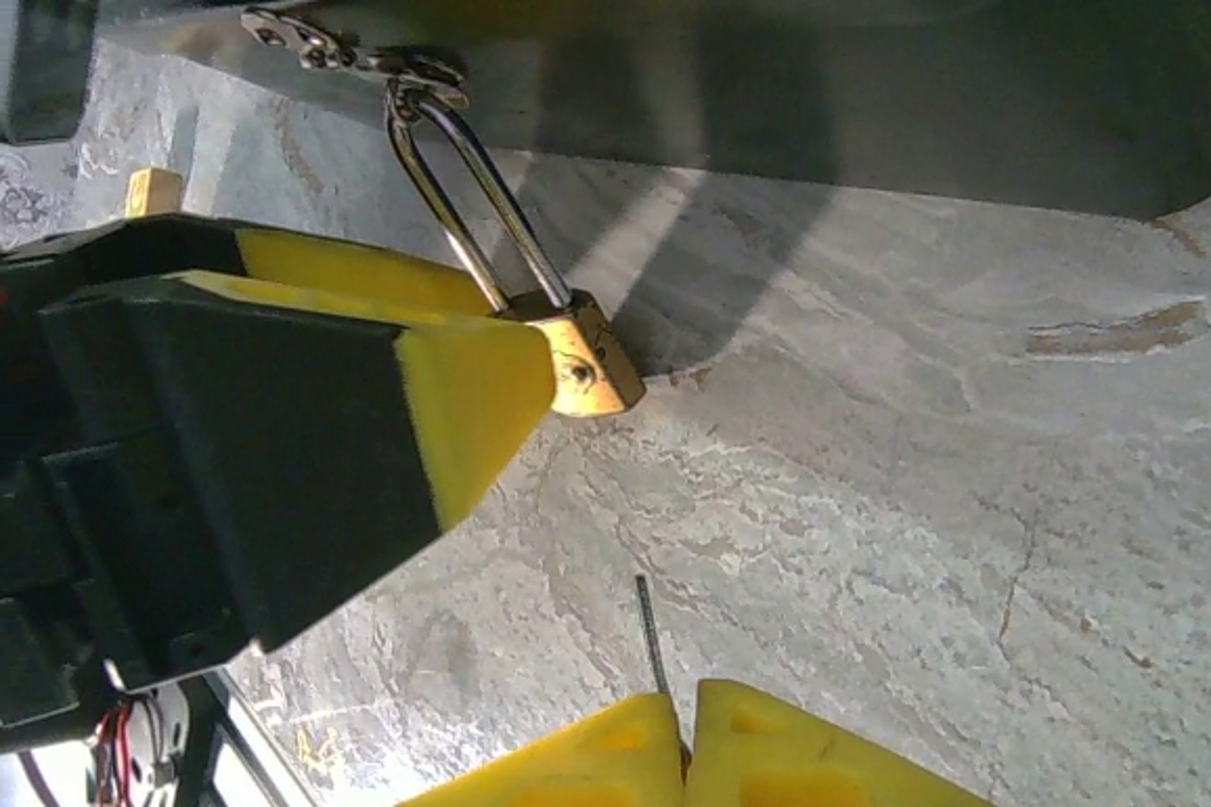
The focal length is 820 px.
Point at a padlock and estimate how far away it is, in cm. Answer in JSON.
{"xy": [598, 380], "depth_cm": 17.0}
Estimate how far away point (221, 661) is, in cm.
13.2
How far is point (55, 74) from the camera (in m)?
0.137
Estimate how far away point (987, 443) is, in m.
0.129
